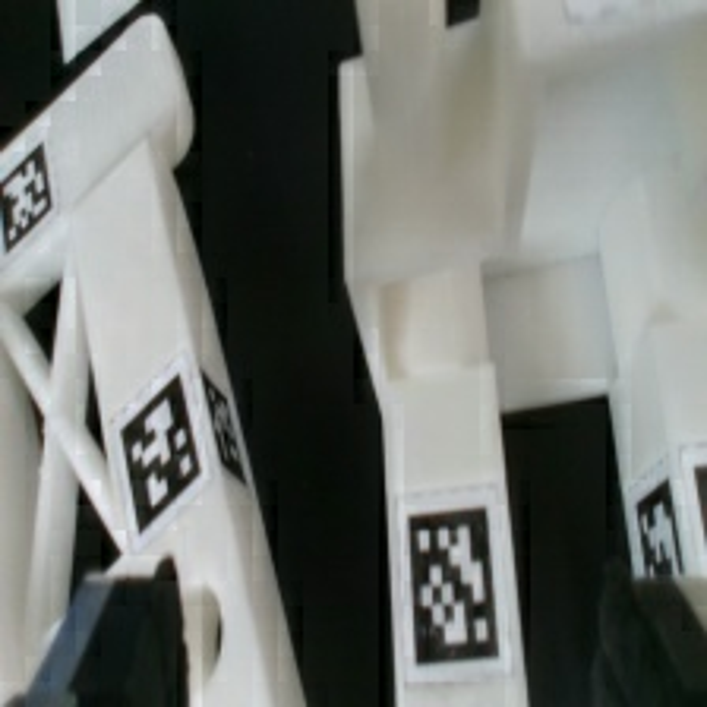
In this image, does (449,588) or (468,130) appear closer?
(468,130)

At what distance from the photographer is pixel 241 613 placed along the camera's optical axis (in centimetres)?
13.2

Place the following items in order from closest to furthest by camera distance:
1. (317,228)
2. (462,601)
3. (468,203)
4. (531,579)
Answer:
(468,203) < (462,601) < (531,579) < (317,228)

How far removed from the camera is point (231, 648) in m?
0.130

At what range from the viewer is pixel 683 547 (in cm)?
11.6

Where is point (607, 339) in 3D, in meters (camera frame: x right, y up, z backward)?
(0.078, 0.002, -0.156)

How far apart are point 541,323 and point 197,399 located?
4.27 inches

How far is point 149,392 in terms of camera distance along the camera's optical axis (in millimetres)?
151

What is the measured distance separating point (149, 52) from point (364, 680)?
15.2 centimetres

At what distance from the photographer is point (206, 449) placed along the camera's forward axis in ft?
0.472

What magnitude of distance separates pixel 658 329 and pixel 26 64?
265mm

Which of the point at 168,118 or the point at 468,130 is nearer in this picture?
the point at 468,130

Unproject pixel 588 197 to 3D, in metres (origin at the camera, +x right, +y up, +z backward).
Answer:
(0.065, 0.024, -0.141)

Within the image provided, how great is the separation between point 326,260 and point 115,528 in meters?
0.085

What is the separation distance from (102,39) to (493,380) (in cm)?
19.7

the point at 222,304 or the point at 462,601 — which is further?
the point at 222,304

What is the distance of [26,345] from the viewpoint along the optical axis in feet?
0.596

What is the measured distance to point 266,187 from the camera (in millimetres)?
194

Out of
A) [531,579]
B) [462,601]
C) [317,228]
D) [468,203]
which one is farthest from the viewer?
[317,228]

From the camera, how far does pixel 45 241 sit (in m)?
0.184

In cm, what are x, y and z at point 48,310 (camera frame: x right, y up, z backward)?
(-12.4, 0.8, -20.0)

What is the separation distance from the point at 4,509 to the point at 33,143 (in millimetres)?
80

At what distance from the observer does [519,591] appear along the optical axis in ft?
0.485
